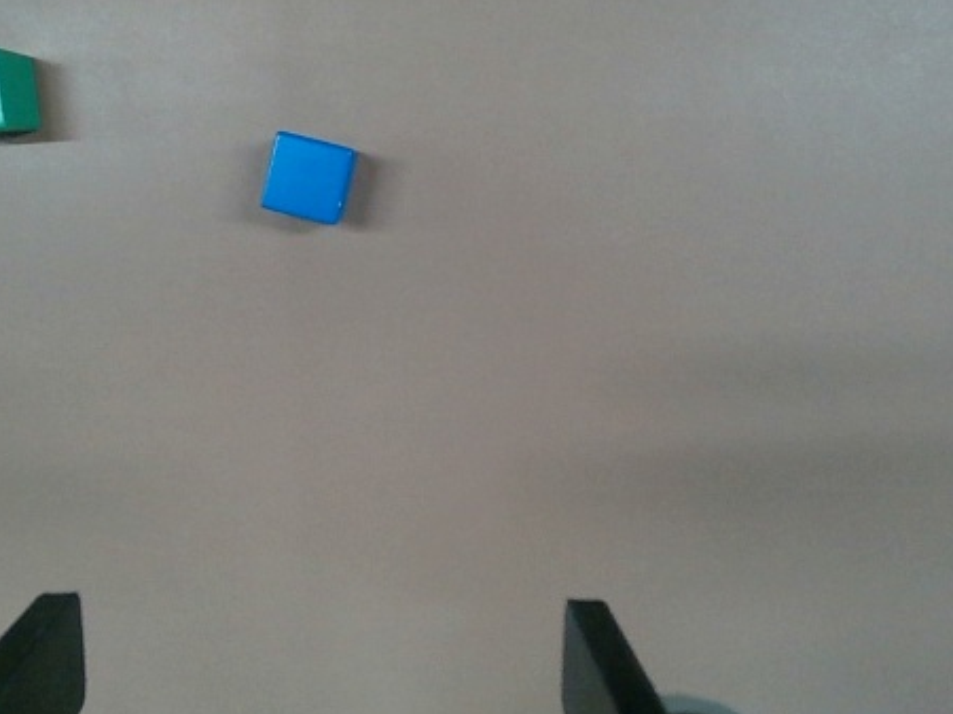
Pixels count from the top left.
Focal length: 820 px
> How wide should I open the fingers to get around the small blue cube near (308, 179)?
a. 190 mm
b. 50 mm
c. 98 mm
b. 50 mm
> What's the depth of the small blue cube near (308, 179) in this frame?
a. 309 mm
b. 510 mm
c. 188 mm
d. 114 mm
b. 510 mm
